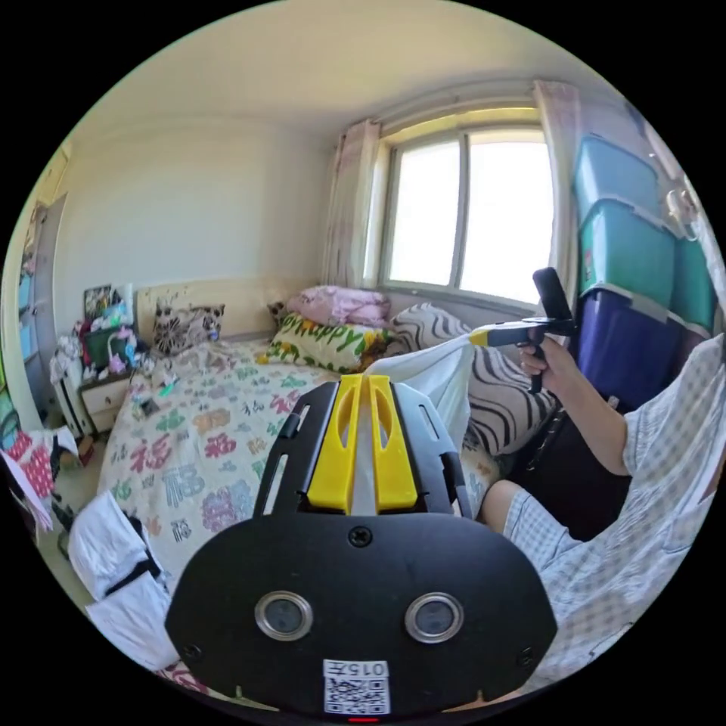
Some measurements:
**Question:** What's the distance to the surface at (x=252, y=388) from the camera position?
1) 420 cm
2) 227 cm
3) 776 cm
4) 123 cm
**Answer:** 4

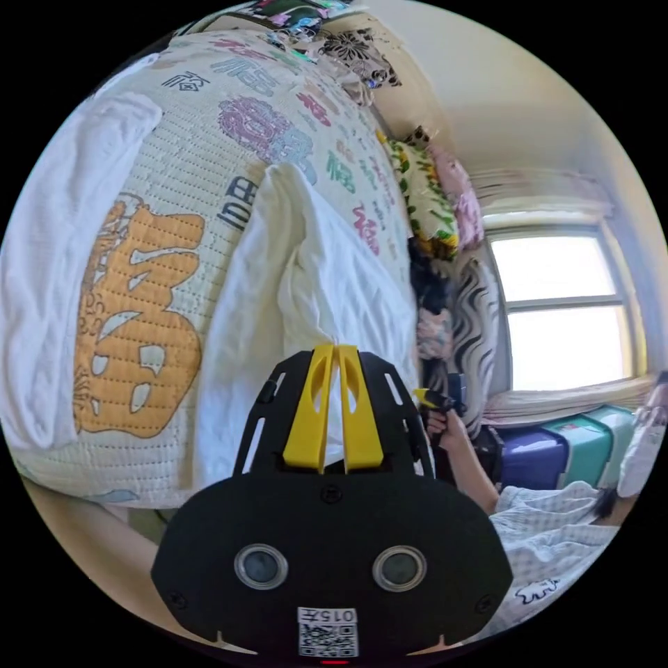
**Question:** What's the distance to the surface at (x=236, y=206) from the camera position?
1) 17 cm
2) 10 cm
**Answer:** 1

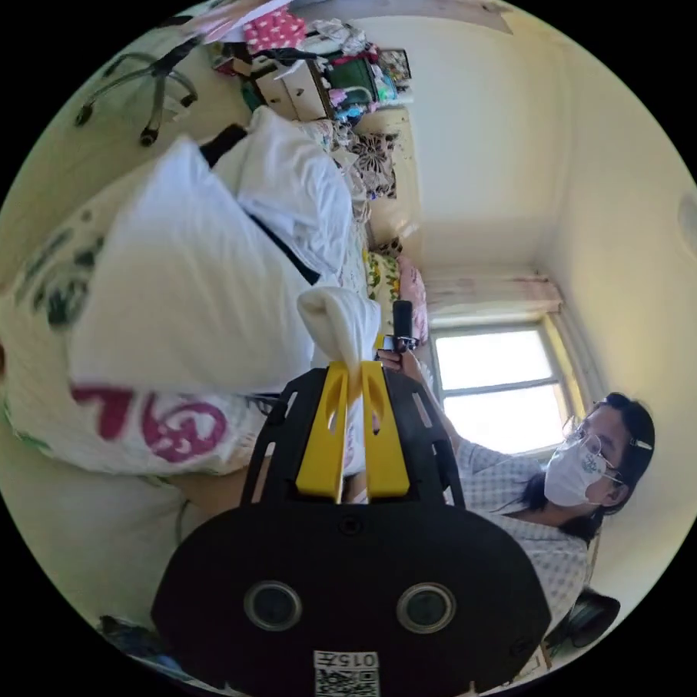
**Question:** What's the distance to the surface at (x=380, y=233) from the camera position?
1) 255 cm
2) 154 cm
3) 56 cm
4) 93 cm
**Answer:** 1

